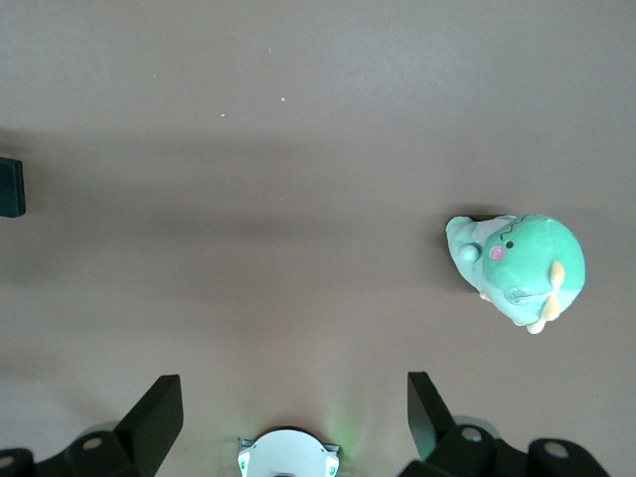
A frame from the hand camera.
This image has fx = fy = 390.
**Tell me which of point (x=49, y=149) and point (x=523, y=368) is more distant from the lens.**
Farther: point (x=523, y=368)

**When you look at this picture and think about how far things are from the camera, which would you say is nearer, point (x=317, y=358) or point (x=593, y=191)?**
Going with point (x=593, y=191).

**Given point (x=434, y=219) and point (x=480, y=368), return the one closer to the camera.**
Going with point (x=434, y=219).

